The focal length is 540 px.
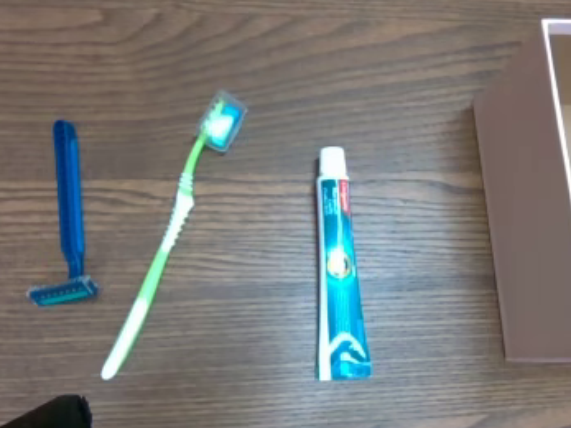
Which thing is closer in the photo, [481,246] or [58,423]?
[58,423]

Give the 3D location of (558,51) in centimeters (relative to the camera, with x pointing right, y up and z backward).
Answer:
(16.5, 9.9, -30.7)

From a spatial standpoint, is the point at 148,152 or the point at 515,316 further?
the point at 148,152

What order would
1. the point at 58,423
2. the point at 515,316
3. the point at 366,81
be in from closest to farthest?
the point at 58,423, the point at 515,316, the point at 366,81

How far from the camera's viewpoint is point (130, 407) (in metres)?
0.317

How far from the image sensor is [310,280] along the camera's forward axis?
34.0cm

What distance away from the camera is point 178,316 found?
331 millimetres

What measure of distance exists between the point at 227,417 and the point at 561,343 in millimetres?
194

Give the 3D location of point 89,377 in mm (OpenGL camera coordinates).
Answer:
(-111, -95, -321)

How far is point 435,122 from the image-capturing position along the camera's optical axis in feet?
1.223

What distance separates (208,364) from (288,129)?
16.0 cm

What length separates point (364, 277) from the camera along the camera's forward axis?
0.342m

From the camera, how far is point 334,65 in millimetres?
381

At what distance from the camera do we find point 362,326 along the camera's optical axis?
12.75 inches

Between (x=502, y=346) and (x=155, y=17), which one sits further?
(x=155, y=17)

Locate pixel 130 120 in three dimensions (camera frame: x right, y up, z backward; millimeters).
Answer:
(-98, 60, -364)

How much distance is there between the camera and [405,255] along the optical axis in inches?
13.63

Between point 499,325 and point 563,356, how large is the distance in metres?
0.076

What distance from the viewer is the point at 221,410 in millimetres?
318

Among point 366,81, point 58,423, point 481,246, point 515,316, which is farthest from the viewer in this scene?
point 366,81

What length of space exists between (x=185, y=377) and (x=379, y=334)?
0.120 m

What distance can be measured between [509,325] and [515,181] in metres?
0.092

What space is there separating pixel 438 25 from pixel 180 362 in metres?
0.298
